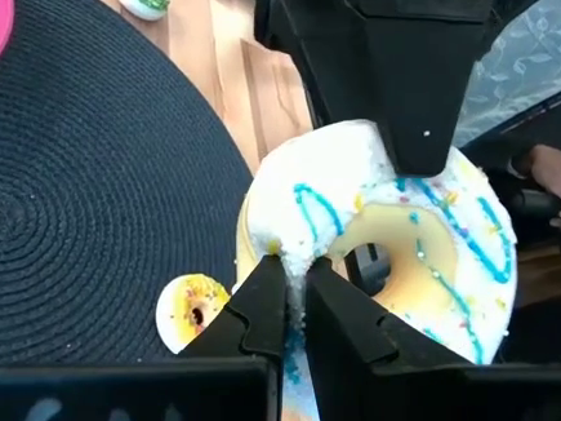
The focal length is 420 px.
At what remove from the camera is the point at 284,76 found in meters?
0.48

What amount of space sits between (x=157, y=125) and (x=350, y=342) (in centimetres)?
27.2

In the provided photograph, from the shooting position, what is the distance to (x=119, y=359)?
0.699 ft

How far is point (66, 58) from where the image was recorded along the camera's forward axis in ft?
0.88

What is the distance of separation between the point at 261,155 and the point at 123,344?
21.2 centimetres

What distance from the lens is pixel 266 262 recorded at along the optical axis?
102 millimetres

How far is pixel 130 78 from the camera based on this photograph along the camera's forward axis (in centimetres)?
30.4

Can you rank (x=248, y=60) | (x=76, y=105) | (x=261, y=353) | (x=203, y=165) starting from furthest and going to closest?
(x=248, y=60), (x=203, y=165), (x=76, y=105), (x=261, y=353)

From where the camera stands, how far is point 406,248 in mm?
128

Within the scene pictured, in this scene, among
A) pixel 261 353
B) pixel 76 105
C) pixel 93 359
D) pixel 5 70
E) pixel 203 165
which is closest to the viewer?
pixel 261 353

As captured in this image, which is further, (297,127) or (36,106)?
(297,127)

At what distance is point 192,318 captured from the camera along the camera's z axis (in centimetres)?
23.4

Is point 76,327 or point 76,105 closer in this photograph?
point 76,327

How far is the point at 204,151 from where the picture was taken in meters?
0.33

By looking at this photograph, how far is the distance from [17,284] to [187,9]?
0.31 metres

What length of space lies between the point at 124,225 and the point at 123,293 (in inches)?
1.69

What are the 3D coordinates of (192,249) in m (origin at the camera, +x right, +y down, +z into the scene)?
(-0.059, 0.026, 0.277)

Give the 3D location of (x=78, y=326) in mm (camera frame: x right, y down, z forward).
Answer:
(-102, 58, 205)

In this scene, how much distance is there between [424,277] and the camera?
0.13 meters

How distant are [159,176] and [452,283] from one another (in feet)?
0.70

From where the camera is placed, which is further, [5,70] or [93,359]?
[5,70]

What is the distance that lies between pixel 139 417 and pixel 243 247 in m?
0.08

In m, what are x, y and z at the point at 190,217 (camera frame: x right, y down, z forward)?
(-0.063, 0.005, 0.288)
